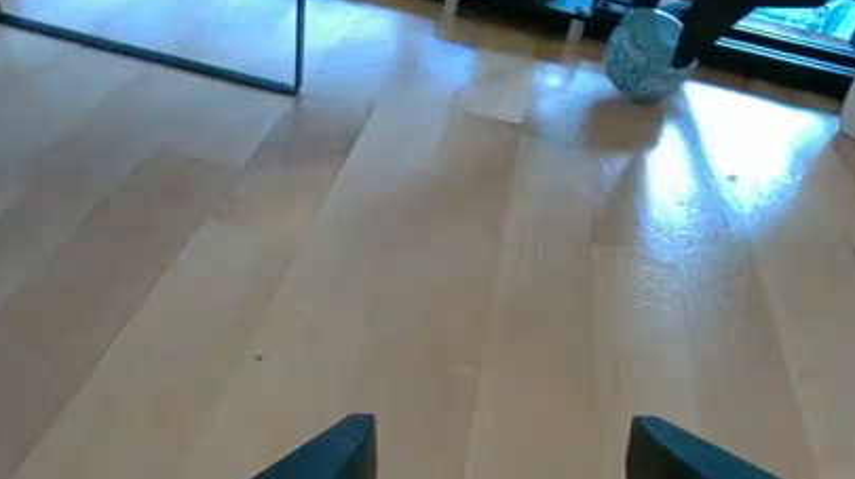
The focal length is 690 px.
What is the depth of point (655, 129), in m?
0.487
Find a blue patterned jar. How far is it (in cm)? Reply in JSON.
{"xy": [644, 41], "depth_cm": 48.3}
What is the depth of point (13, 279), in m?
0.280
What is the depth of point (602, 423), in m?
0.278
